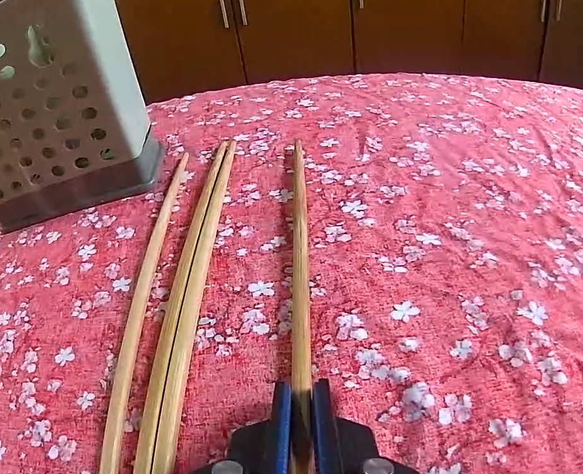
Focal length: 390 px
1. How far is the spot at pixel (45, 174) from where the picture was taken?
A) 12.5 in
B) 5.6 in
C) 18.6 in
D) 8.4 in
D
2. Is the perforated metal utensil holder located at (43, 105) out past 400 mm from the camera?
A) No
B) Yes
A
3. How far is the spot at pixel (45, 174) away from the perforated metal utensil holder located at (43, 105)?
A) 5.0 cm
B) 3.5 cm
A
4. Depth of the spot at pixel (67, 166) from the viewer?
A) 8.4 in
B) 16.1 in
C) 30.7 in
A
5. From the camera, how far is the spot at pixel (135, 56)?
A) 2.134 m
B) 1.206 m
B
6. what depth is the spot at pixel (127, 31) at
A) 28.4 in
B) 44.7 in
B
